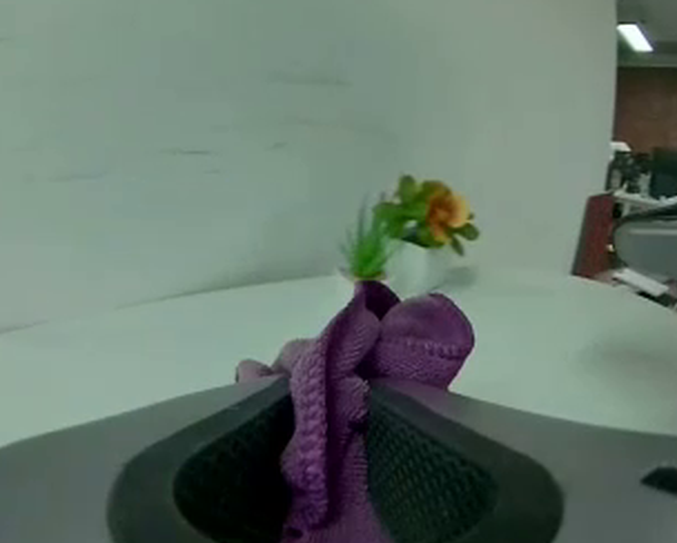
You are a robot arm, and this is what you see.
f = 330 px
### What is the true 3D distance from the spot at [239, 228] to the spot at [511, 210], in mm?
Somewhere around 679 millimetres.

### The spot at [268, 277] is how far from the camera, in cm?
I'd estimate 46.1 centimetres.

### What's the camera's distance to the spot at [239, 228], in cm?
Looks like 41.3 centimetres.

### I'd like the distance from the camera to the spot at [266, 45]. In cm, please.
It's roughly 34.1 centimetres from the lens.

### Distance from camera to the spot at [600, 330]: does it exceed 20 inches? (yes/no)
no

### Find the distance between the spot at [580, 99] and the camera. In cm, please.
87.4 centimetres or so.

